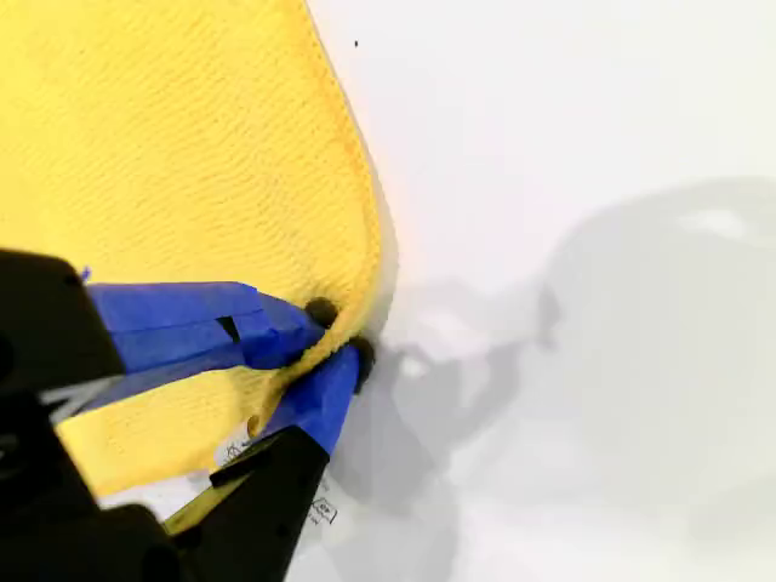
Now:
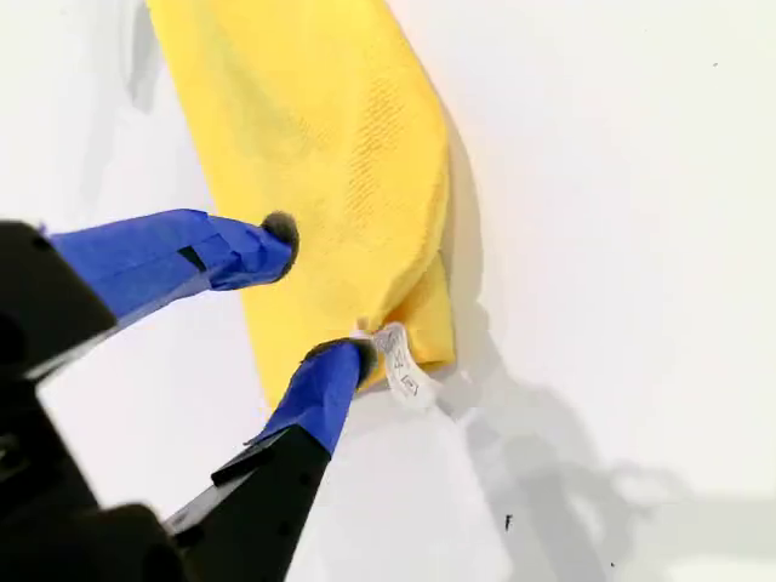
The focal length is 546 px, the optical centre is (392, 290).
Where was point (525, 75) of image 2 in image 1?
out of view
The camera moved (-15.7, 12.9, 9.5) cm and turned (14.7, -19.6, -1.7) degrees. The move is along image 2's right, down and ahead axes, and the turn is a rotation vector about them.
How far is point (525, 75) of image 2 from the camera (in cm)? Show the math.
In image 1: out of view, so can't triangulate
Depth by eye ≈ 16.9 cm
